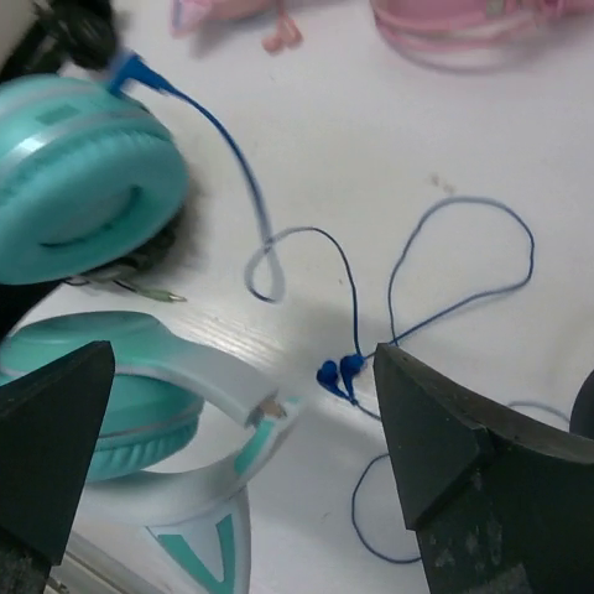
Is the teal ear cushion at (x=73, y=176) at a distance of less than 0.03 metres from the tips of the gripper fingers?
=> no
